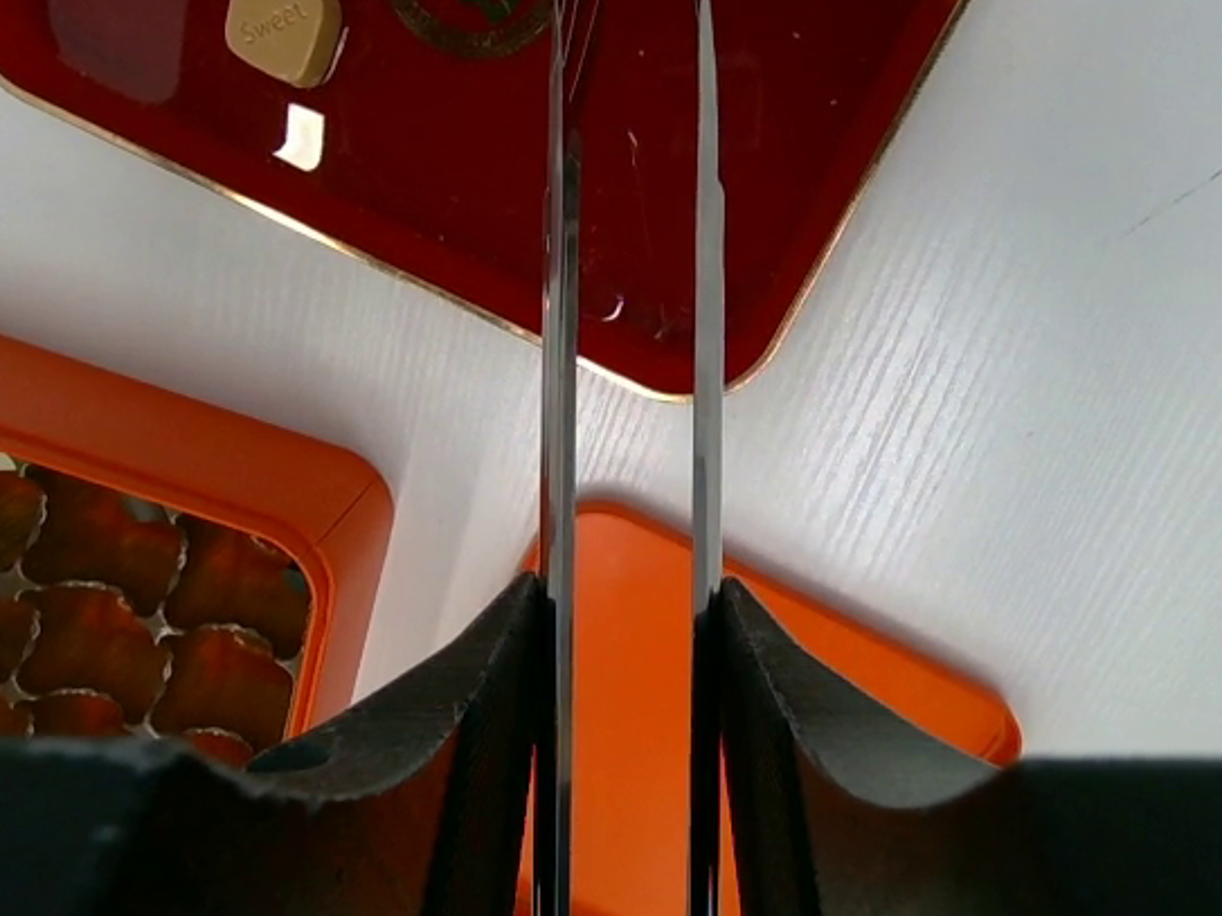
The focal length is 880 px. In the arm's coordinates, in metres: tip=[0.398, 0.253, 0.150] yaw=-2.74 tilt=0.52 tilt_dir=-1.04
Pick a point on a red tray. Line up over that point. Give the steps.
Red tray: pixel (104, 32)
Spot straight below the gripper: (664, 406)
Offset right in the picture ~ -0.157 m
Offset up in the picture ~ 0.099 m
Picture right, in the arm's axes = (cos(yaw), sin(yaw)) = (cos(-2.74), sin(-2.74)) = (-0.920, -0.391)
Picture up, in the arm's axes = (-sin(yaw), cos(yaw)) = (0.391, -0.920)
Move = offset right * picture right + offset up * picture up = -0.157 * (-0.920, -0.391) + 0.099 * (0.391, -0.920) = (0.183, -0.030) m
Goal = tip + move = (0.398, 0.253) + (0.183, -0.030) = (0.581, 0.223) m
Distance to move = sqrt(0.183**2 + (-0.030)**2) = 0.185 m
Lined up before the move (within 0.02 m)? 0.185 >= 0.02, so no
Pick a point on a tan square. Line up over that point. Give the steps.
Tan square: pixel (284, 21)
Spot straight below the gripper: (664, 406)
Offset right in the picture ~ -0.100 m
Offset up in the picture ~ 0.100 m
Picture right, in the arm's axes = (cos(yaw), sin(yaw)) = (cos(-2.74), sin(-2.74)) = (-0.920, -0.391)
Picture up, in the arm's axes = (-sin(yaw), cos(yaw)) = (0.391, -0.920)
Move = offset right * picture right + offset up * picture up = -0.100 * (-0.920, -0.391) + 0.100 * (0.391, -0.920) = (0.131, -0.053) m
Goal = tip + move = (0.398, 0.253) + (0.131, -0.053) = (0.529, 0.200) m
Distance to move = sqrt(0.131**2 + (-0.053)**2) = 0.141 m
Lined up before the move (within 0.02 m)? 0.141 >= 0.02, so no
